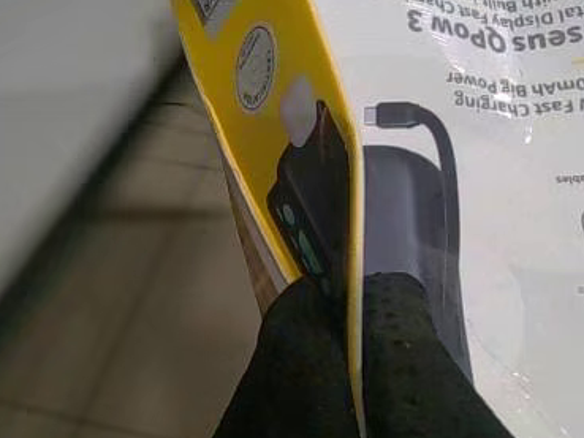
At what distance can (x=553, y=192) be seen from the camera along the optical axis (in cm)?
12.6

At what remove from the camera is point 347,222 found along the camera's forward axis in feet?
0.291

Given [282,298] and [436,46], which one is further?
[436,46]

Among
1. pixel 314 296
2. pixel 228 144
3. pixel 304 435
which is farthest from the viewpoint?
pixel 228 144

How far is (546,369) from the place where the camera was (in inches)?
4.39

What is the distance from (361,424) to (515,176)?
0.256 feet

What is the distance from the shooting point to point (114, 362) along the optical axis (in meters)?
0.896

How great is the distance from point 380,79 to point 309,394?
75mm

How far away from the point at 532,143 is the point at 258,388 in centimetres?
8.8

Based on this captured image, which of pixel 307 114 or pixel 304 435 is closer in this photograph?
pixel 304 435

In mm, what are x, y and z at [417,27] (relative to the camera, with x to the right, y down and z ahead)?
(25, -39, 133)

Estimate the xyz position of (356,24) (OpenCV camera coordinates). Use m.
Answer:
(0.013, -0.038, 0.127)

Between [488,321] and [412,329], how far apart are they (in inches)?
1.75

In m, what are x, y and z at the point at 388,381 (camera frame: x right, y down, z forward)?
(0.010, 0.017, 0.067)

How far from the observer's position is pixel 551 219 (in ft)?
0.406

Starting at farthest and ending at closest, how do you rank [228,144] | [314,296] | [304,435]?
[228,144], [314,296], [304,435]

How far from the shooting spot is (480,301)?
11.5cm

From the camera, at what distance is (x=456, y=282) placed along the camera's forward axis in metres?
0.115

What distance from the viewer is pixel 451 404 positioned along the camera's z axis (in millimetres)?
65

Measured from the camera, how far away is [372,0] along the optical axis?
5.15 inches

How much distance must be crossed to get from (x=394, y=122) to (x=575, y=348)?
0.171 feet

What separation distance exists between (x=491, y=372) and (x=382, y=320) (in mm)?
43
